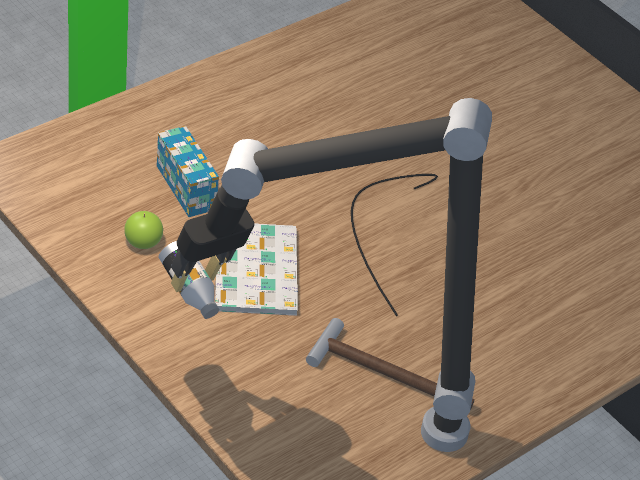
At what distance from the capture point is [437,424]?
2951 millimetres

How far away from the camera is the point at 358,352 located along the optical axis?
3.08 metres

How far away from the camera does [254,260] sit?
10.605 ft

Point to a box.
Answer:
(186,170)

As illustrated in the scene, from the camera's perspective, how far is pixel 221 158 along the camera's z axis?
3452 millimetres

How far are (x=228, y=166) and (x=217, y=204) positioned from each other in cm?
10.1

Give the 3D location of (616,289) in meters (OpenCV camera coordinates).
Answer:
(0.585, 0.098, 3.299)

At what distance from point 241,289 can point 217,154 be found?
39.8cm

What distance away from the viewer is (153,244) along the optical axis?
321.8 cm

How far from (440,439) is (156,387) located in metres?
0.52

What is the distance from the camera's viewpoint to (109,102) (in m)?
3.54

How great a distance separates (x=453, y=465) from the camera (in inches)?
116.03

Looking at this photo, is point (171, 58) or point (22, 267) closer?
point (22, 267)

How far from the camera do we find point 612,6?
556.5 centimetres

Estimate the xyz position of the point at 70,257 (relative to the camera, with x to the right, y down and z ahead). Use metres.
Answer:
(-0.478, 0.034, 3.209)

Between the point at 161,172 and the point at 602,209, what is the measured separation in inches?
35.87

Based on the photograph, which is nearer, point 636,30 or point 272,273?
point 272,273

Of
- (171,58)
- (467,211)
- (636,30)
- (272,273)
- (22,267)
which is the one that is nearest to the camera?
(467,211)
